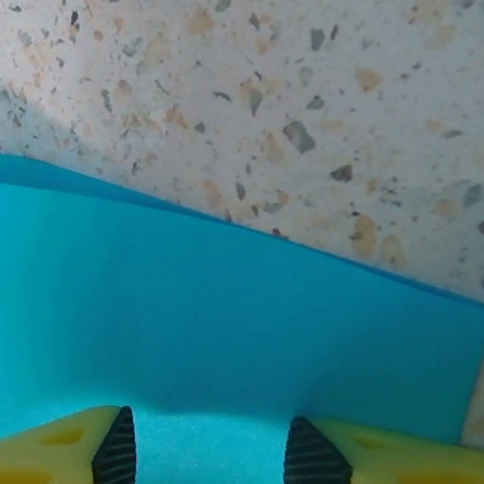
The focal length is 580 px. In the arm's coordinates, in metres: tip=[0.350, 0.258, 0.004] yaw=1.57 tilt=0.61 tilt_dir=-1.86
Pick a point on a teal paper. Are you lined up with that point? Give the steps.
Teal paper: at (42, 305)
Spot straight below the gripper: (230, 426)
Error right in the image ≈ -0.041 m
Error up in the image ≈ 0.012 m
Image right, in the arm's axes = (cos(yaw), sin(yaw)) = (cos(1.57), sin(1.57)) = (0.001, 1.000)
Image up, in the arm's axes = (-sin(yaw), cos(yaw)) = (-1.000, 0.001)
Move = error right * image right + error up * image up = -0.041 * (0.001, 1.000) + 0.012 * (-1.000, 0.001) = (-0.012, -0.041) m
Goal = tip + move = (0.350, 0.258) + (-0.012, -0.041) = (0.338, 0.217) m
Distance to move = sqrt((-0.012)^2 + (-0.041)^2) = 0.043 m
Lined up (within 0.02 m)? 0.043 >= 0.02, so no
